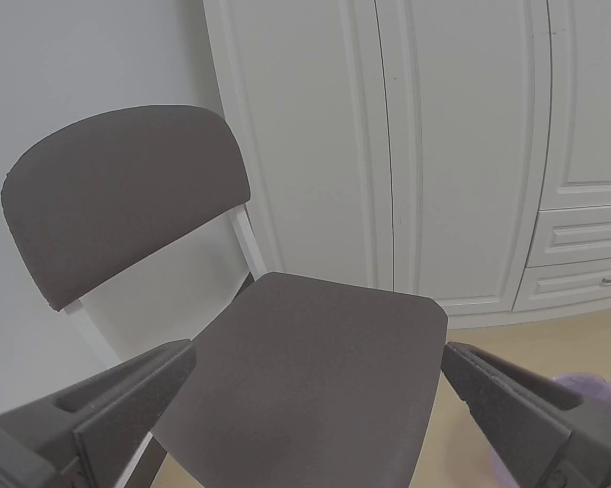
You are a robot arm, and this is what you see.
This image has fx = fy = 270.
real distance point <471, 27> to point <404, 387>	26.5 in
point <454, 257> → point <356, 236> length	11.2 in
depth reading for point <356, 236>	28.9 in
depth to point <471, 27>	16.0 in
closer one (point <487, 165>, point <351, 384>)	Point <351, 384>
point <454, 257> camera range	27.7 in
